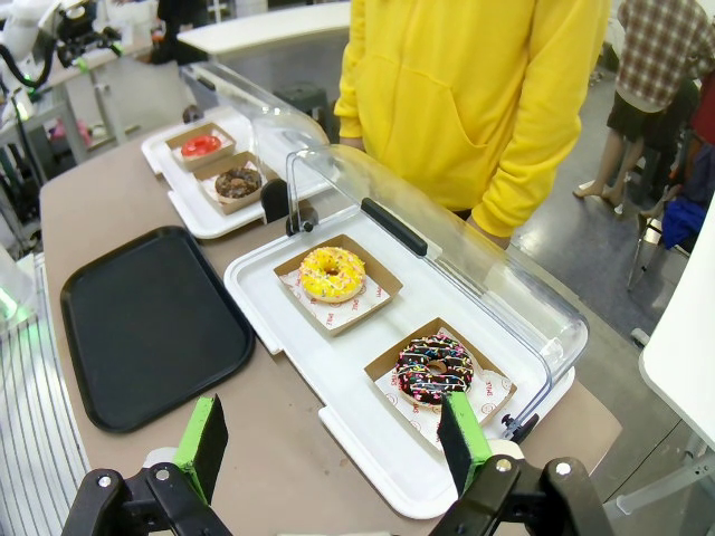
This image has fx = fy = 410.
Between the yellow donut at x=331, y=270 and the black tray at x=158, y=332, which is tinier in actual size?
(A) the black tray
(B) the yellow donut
(B)
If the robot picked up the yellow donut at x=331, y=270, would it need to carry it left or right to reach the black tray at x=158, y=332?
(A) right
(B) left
(B)
